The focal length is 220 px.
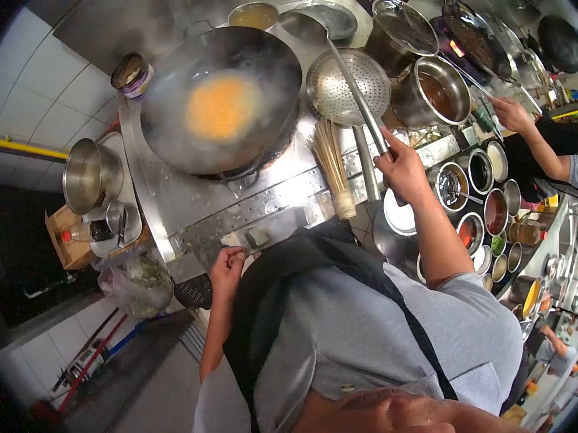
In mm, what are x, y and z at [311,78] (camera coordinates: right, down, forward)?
(63, -400, 553)

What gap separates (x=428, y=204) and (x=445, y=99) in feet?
1.950

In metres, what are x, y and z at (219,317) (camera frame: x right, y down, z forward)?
(-0.147, 0.211, 0.413)

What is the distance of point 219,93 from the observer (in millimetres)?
539

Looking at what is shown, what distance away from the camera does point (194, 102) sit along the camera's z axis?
0.535 metres

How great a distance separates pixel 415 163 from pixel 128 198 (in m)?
0.867

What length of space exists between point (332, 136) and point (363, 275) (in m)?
0.445

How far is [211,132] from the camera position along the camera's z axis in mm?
549

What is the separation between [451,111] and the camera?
59.3 centimetres

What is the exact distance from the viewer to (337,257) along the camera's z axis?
12.44 inches

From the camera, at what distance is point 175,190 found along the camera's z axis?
660 millimetres

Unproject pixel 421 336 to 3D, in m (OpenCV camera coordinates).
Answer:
(0.124, 0.116, 0.160)

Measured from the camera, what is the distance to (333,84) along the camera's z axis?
59.2 cm

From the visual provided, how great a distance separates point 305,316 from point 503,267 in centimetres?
92.7

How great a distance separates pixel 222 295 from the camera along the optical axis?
42.6 centimetres

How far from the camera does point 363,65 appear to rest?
0.549m
